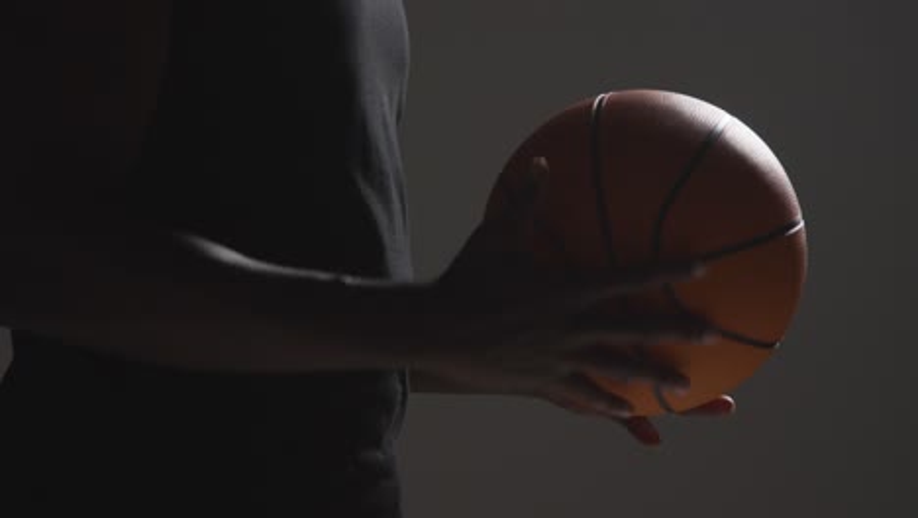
The width across the orange basketball at (665,220) works out to 0.2 m.
